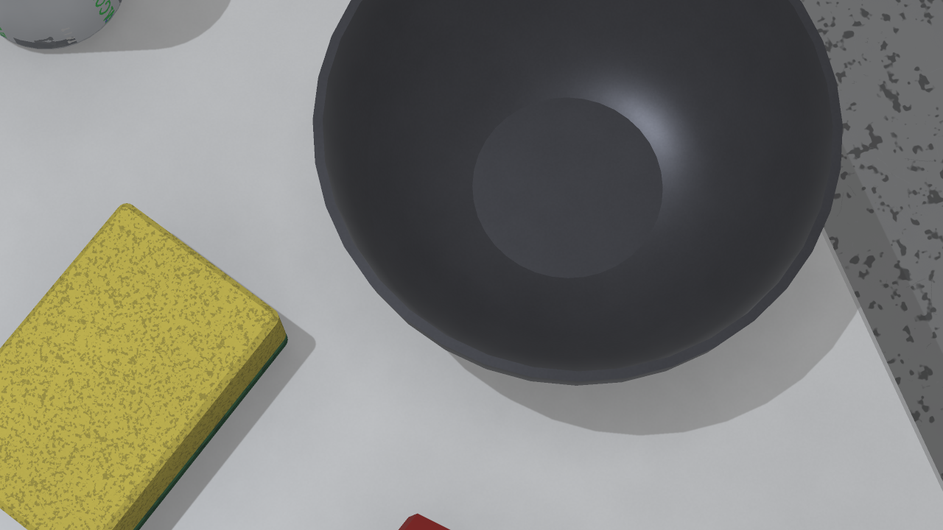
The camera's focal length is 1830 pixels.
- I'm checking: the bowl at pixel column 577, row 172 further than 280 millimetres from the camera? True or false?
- True
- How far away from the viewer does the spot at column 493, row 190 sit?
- That's 611 millimetres.
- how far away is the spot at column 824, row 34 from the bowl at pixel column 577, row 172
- Approximately 852 millimetres.
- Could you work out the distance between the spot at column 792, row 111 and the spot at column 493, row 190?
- Best guess: 102 millimetres.
